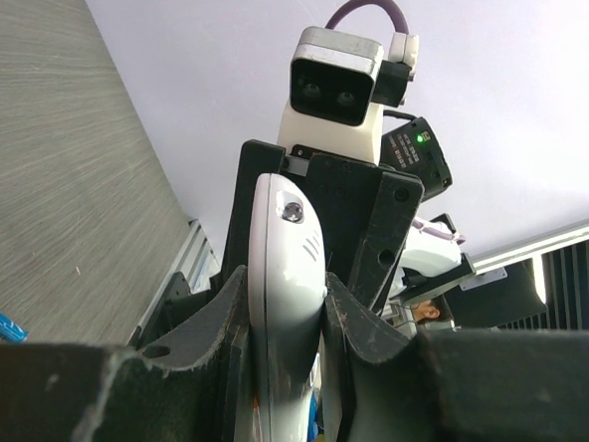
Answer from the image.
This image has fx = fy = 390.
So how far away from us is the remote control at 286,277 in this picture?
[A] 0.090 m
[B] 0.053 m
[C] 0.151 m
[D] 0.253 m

[A]

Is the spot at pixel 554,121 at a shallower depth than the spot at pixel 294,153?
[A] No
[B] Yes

[A]

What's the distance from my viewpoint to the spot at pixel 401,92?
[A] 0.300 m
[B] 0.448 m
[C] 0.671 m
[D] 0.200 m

[D]

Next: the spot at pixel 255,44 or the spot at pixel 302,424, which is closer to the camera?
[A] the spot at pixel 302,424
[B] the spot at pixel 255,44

[A]

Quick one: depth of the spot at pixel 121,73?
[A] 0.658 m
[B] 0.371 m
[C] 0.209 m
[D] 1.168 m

[A]

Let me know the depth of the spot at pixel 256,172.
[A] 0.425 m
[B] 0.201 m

[B]

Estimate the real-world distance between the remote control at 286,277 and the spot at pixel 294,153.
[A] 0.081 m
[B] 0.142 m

[B]

